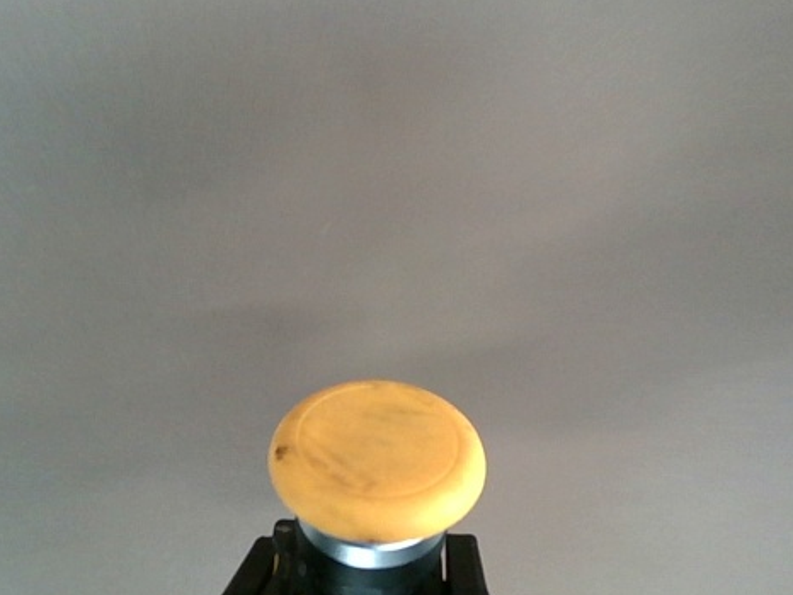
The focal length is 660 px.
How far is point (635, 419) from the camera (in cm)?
22.3
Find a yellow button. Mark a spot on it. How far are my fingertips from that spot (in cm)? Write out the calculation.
Where the fingertips would meet: pixel (365, 572), depth ≈ 16.4 cm
Yellow button: pixel (376, 461), depth ≈ 11.7 cm
Forward = object depth - fingertip depth = 11.7 - 16.4 = -4.7 cm
Right of the fingertips ≈ 0.5 cm
Down from the fingertips ≈ -3.8 cm
Straight-line distance = √(forward² + right² + down²) = √((-4.7)² + 0.5² + (-3.8)²) = 6.1 cm
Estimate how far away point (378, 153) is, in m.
0.17
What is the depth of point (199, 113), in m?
0.16
